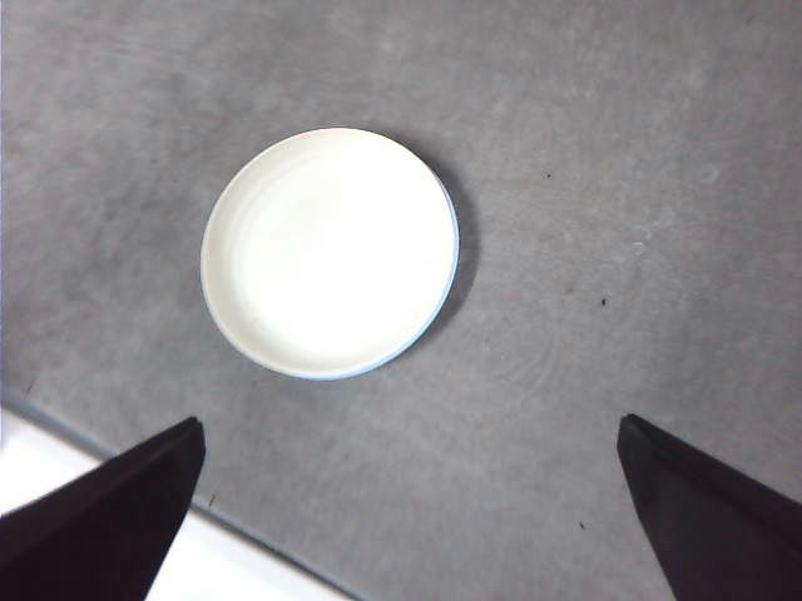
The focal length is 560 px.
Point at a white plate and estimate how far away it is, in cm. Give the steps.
Location: (330, 249)
Edge pixels: (236, 347), (422, 161)
Size in pixels = sqrt((422 - 236)**2 + (347 - 161)**2) = 263 px
Actual size ~ 20.2 cm
Depth = focal length * actual size / size in pixels = 560 * 20.2 / 263 = 43.0 cm
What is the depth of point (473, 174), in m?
0.45
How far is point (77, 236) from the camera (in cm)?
54.9
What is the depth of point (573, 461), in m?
0.38
